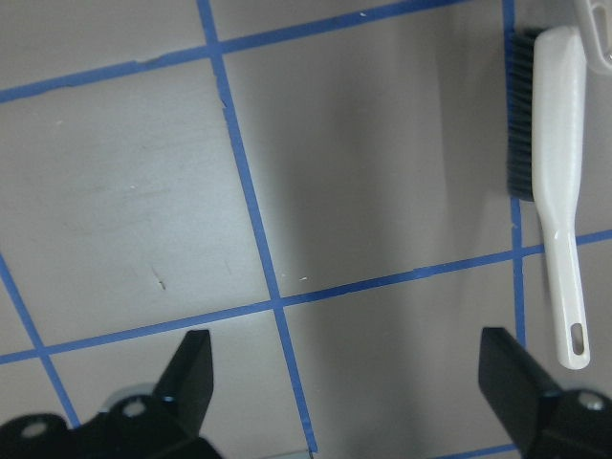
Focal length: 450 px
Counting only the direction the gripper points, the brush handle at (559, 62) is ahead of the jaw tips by 204 mm.
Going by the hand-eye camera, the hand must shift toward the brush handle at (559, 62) up.
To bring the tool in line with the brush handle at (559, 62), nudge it right.
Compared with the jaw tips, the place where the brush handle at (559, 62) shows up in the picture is higher.
